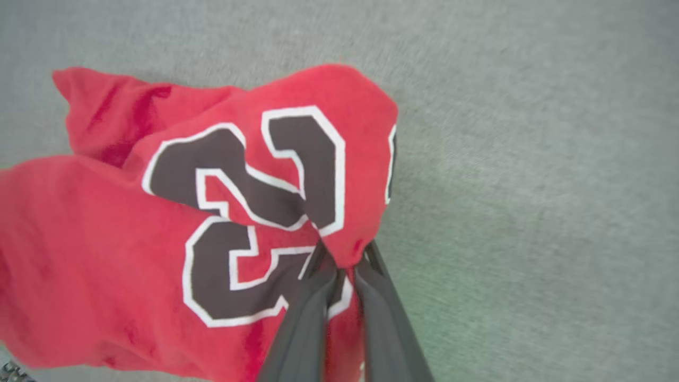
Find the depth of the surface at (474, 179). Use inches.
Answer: 5.2
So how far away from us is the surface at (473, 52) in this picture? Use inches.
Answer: 5.6
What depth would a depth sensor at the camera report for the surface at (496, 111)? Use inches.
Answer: 5.4
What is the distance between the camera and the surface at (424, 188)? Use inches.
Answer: 5.3
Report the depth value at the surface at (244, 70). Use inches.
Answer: 6.1
